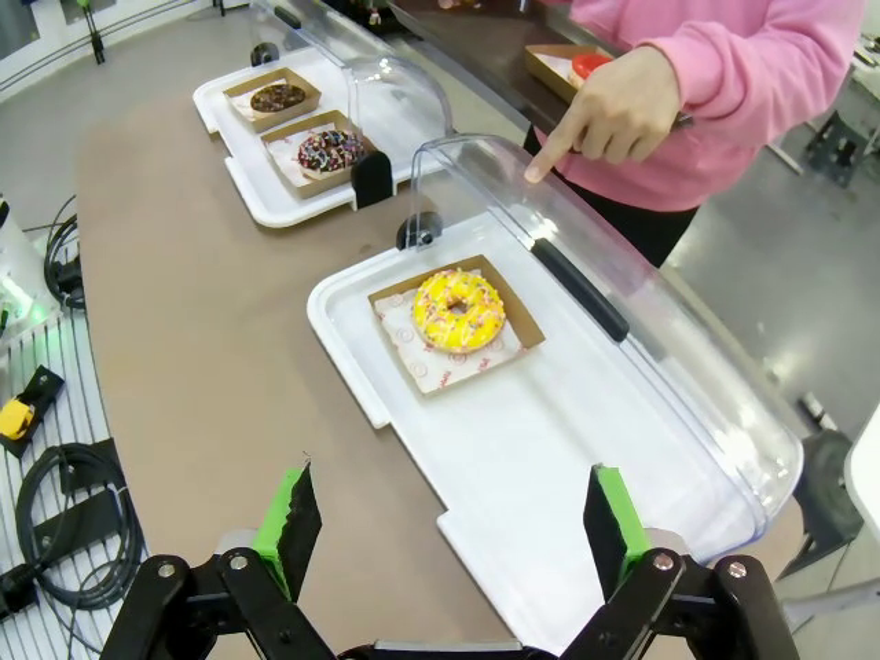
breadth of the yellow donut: 9.4 cm
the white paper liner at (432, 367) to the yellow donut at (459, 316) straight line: 5.9 cm
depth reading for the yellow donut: 50.2 cm
